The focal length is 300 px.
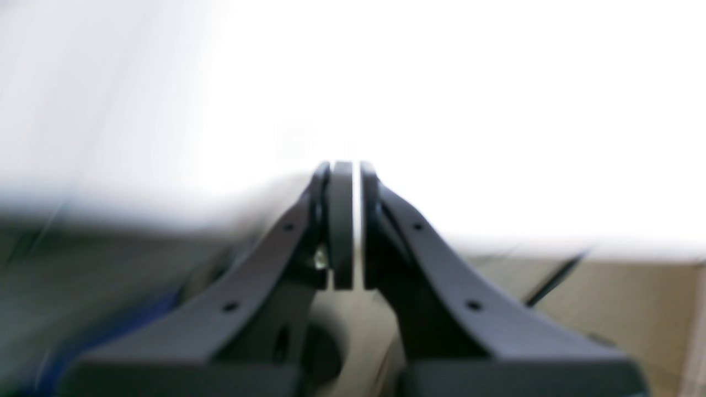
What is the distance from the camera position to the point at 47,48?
5.47 inches

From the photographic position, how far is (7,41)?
136mm

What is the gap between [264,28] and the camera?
0.153 meters

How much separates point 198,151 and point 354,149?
0.256ft

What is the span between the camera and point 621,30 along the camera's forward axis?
0.608 ft

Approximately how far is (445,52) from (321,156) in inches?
3.56

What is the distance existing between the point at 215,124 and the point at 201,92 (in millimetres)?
17

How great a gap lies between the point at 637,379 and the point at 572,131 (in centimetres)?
18.4

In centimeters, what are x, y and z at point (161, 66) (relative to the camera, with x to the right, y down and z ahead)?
(-9.3, -6.4, 14.6)

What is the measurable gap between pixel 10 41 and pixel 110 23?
0.045 meters

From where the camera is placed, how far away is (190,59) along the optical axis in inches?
5.83

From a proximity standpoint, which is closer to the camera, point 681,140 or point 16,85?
point 16,85

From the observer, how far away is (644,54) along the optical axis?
0.619 feet

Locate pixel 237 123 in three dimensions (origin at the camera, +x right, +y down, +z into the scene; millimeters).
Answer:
(-58, -38, 152)

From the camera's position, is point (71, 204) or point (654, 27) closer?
point (71, 204)

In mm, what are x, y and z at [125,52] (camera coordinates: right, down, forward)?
(-110, -71, 144)

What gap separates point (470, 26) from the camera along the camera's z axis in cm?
17.0

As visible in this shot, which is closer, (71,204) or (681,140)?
(71,204)

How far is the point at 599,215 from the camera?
0.186 m

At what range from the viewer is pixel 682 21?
193 millimetres

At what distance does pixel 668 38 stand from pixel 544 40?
0.093m
